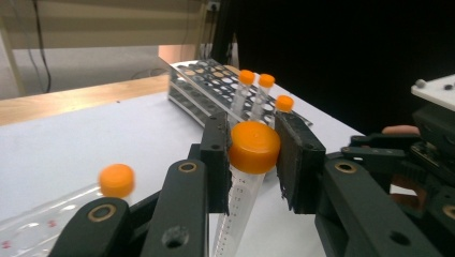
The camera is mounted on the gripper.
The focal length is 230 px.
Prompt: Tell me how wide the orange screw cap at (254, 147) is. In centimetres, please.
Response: 1.9 centimetres

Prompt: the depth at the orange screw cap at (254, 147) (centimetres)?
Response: 9.4 centimetres

